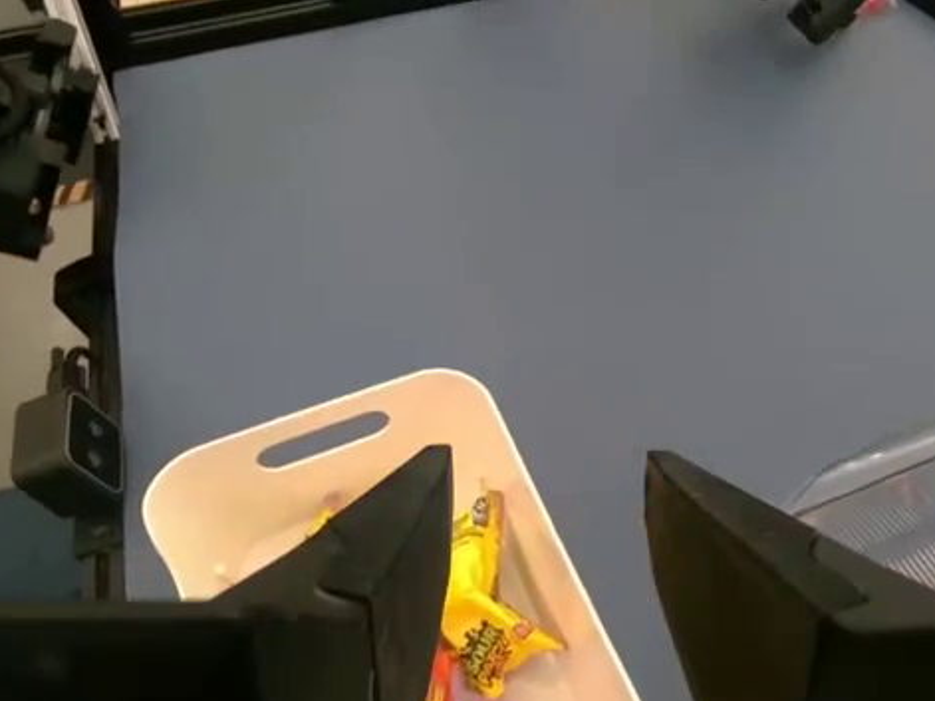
Where's the yellow candy packet at (485,644) relative to you, gripper frame, all three ways in cm? Just the number. Use signs: + is left and up and forward.
Answer: +1.5, -14.2, +10.5
Depth of the white tray at (229,485) from the viewer in cm? Just the number.
Answer: 26.8
Quick one: in the hand's frame, is the white tray at (229,485) up or down from the tool line, and how far in cm? Just the number. Count up as positive.
Answer: -8.8
Is the white tray at (229,485) leftward or rightward of the gripper?
Answer: left
